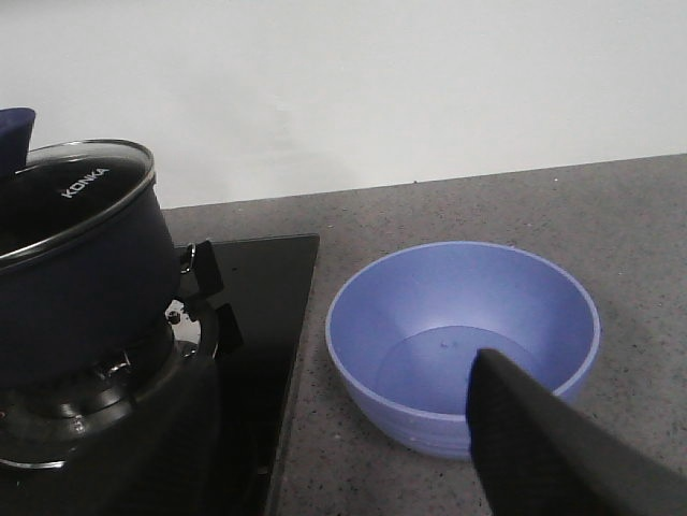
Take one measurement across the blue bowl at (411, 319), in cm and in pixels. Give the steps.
True size ~ 14.6 cm
Edges: (352, 397), (571, 277)
Size in pixels = sqrt((571 - 352)**2 + (397 - 277)**2) = 250 px
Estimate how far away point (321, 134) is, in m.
0.579
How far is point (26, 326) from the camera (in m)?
0.285
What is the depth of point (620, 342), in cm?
35.7
